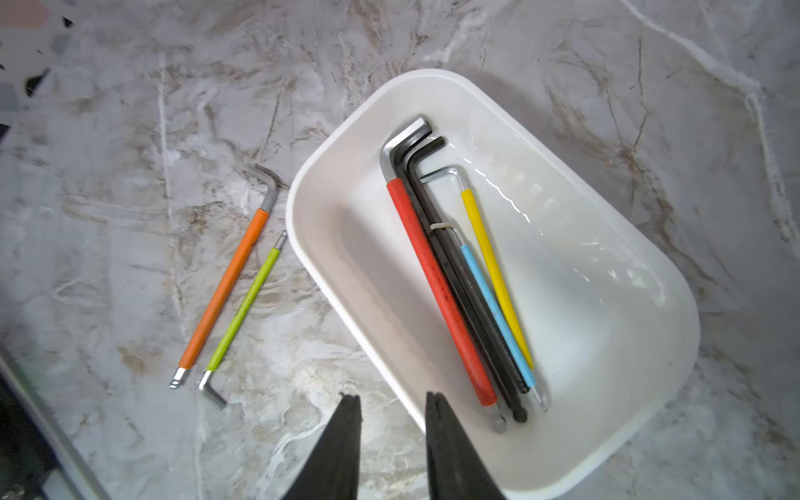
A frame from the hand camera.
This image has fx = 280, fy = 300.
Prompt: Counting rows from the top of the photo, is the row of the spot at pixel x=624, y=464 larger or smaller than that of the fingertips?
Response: The row number is larger for the spot at pixel x=624, y=464.

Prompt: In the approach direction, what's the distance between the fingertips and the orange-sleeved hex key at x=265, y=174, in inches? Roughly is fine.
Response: The orange-sleeved hex key at x=265, y=174 is 9 in ahead.

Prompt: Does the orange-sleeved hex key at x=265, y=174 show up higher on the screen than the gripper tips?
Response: Yes.

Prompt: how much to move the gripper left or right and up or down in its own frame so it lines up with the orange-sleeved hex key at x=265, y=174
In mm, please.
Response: Aligning the claw with the orange-sleeved hex key at x=265, y=174 in the tool frame takes 131 mm to the left and 25 mm up.

